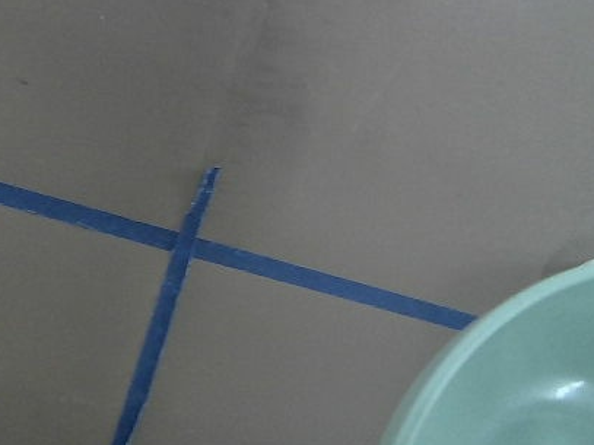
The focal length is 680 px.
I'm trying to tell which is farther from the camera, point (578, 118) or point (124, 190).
point (578, 118)

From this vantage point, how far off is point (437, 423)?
~18.8 centimetres

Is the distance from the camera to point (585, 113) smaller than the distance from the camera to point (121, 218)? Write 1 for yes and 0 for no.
0

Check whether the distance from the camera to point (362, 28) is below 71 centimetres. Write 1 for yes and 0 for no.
1

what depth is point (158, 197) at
~33.0 centimetres

